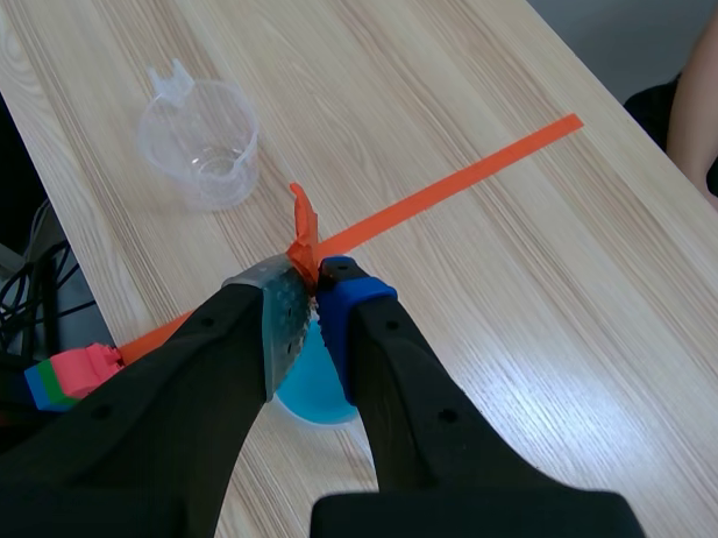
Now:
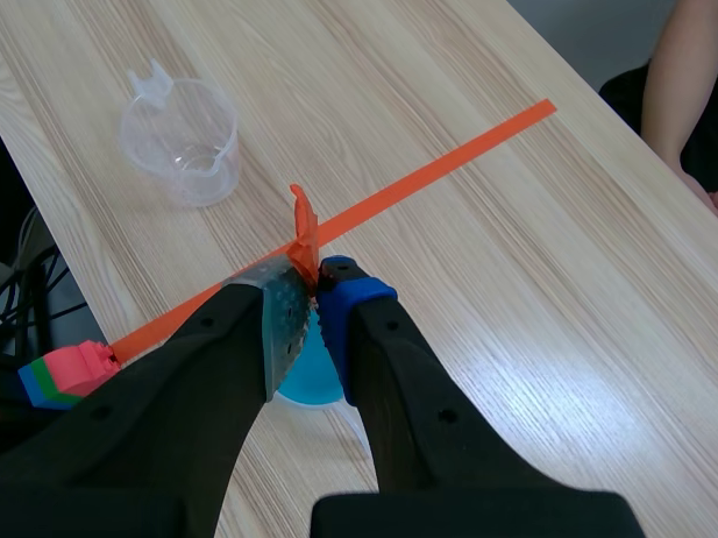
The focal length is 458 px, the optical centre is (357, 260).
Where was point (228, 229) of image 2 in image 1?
[243, 235]
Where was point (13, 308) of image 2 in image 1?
[22, 302]
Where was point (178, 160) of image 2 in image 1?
[195, 161]
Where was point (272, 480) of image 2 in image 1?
[277, 495]
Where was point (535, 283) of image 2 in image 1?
[555, 304]
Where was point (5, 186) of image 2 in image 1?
[20, 176]
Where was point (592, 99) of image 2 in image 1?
[619, 114]
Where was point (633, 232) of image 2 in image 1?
[658, 255]
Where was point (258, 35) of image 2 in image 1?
[282, 37]
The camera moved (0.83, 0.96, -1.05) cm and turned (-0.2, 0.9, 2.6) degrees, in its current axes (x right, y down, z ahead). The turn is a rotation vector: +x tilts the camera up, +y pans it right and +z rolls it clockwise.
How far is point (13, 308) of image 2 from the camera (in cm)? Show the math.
Match in image 1: (22, 302)
Lens distortion: small
Corrected for the turn = (22, 302) rotated by (0.2, -0.9, -2.6) degrees = (13, 316)
Parallax in y = 316 - 308 = 8 px, too small to triangulate
Depth by eye ≈ 59.2 cm
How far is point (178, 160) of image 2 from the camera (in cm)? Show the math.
Match in image 1: (195, 161)
Lens distortion: small
Corrected for the turn = (195, 161) rotated by (0.2, -0.9, -2.6) degrees = (182, 166)
Parallax in y = 166 - 160 = 6 px, too small to triangulate
Depth by eye ≈ 45.7 cm
